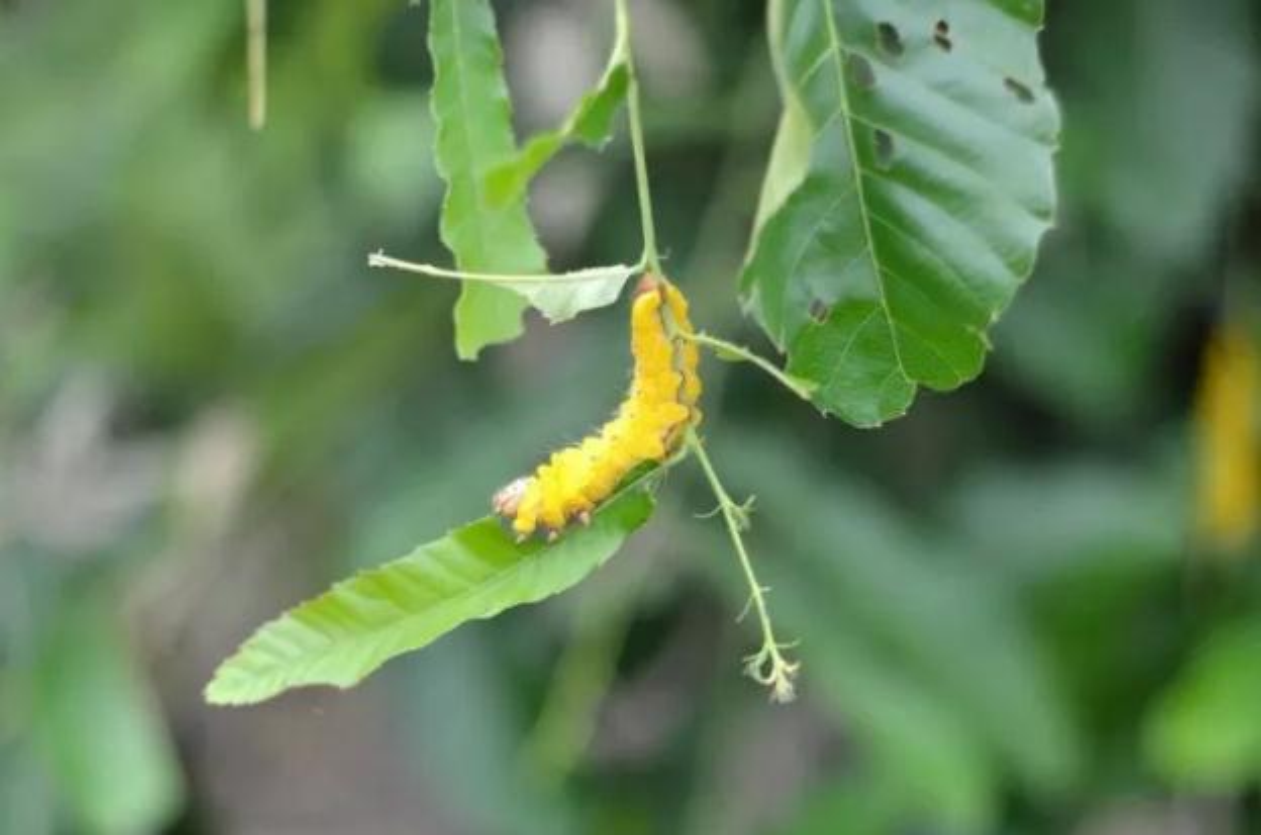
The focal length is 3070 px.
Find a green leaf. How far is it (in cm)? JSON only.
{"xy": [417, 603], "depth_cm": 40.9}
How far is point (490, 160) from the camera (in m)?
0.427
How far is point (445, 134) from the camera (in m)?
0.425
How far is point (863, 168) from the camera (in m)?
0.435
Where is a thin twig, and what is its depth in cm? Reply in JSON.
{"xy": [770, 647], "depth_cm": 40.4}
